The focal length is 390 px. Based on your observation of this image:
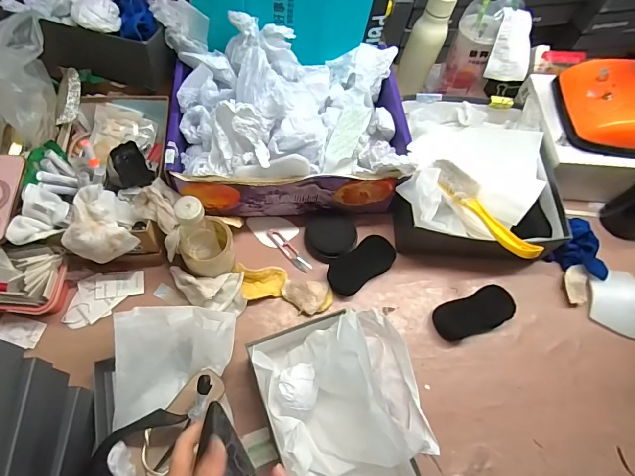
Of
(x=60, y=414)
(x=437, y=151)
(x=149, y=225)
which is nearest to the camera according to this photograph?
(x=60, y=414)

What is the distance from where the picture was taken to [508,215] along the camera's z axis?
723 mm

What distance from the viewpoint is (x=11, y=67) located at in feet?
1.78

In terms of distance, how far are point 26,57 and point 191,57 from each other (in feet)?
0.87

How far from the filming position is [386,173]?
0.64 meters

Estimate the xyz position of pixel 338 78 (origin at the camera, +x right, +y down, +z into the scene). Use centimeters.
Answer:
(3.6, -29.6, 72.9)

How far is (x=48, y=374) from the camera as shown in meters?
0.44

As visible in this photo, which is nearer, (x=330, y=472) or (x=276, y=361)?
(x=330, y=472)

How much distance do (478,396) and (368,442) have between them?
0.728 ft

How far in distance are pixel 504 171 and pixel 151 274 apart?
26.36 inches

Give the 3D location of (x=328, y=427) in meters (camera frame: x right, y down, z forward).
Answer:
(0.013, 0.267, 0.554)

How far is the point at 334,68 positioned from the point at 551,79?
1.366ft

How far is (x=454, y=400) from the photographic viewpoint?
2.069ft

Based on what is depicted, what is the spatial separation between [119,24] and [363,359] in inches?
26.82

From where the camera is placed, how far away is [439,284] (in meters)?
0.71

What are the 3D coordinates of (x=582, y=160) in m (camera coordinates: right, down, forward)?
(0.452, -0.134, 0.727)

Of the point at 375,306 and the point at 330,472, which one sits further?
the point at 375,306

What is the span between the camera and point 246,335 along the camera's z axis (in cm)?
63.7

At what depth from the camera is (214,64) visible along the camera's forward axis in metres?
0.68

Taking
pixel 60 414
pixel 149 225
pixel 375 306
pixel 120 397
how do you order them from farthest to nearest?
pixel 375 306 → pixel 149 225 → pixel 120 397 → pixel 60 414

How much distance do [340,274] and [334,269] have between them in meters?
0.01

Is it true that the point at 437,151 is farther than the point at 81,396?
Yes

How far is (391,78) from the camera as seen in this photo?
718mm
